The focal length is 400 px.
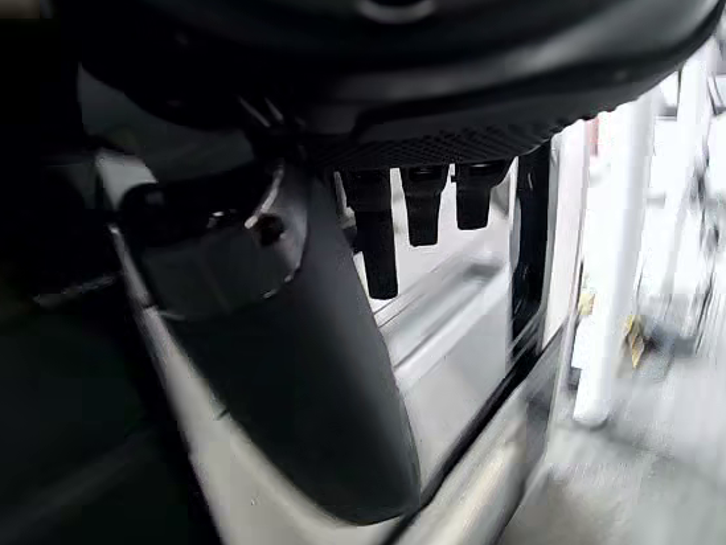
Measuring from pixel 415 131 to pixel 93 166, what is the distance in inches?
2.88

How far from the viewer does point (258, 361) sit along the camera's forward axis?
75mm

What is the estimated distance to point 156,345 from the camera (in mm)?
120

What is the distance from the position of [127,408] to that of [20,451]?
0.024 meters

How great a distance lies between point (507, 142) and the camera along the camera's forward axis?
69 millimetres

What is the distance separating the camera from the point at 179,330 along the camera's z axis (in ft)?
0.243

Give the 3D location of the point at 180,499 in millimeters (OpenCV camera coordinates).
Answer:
(-59, 73, 129)

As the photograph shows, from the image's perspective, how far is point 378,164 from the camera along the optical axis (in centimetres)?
7.4

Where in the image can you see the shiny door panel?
[471,339]

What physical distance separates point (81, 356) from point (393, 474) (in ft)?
0.281

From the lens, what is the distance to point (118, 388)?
113 mm

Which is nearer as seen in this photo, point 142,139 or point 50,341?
point 142,139

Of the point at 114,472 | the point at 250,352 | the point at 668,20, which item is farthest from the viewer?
the point at 114,472

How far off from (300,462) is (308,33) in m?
0.082

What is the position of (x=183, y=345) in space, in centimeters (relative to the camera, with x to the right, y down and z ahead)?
(-3.5, 1.4, 7.8)

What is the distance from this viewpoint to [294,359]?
76 mm

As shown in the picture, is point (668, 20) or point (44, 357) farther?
point (44, 357)

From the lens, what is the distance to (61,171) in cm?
9.0
